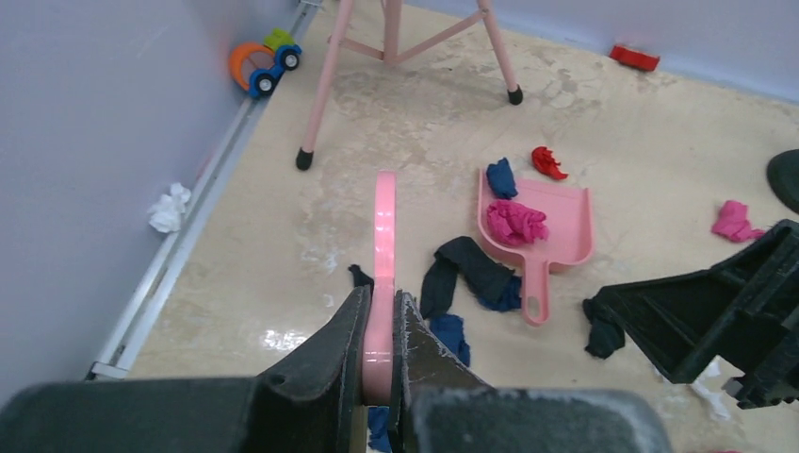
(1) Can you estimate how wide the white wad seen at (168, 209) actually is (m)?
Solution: To grasp the white wad seen at (168, 209), the gripper must open about 0.03 m.
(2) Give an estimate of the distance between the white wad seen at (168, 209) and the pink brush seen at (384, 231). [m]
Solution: In the real scene, the white wad seen at (168, 209) and the pink brush seen at (384, 231) are separated by 0.40 m, point to point.
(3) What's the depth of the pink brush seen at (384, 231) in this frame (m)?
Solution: The pink brush seen at (384, 231) lies at roughly 0.18 m from the camera.
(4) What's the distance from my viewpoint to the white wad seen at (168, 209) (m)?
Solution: The white wad seen at (168, 209) is at a depth of 0.47 m.
